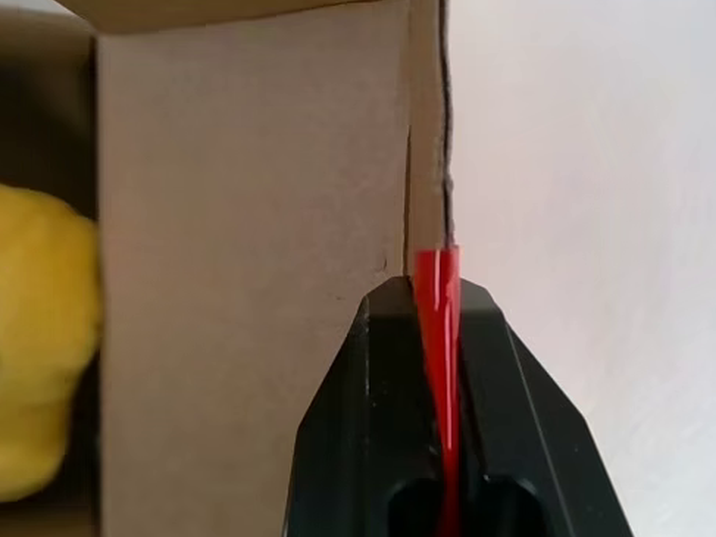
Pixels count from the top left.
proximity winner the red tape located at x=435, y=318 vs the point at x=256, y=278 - The red tape located at x=435, y=318.
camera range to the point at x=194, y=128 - 15.5 cm.
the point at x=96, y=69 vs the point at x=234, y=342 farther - The point at x=96, y=69.
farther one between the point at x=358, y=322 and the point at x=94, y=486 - The point at x=94, y=486.
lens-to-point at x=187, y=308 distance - 15.6 cm.
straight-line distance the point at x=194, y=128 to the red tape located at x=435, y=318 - 11.2 cm.
